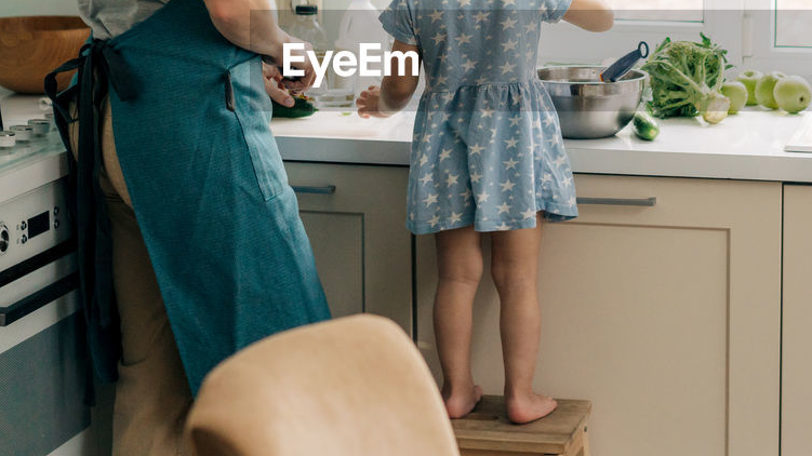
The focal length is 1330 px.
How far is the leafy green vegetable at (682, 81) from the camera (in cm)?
238.3
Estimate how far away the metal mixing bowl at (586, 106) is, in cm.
220.3
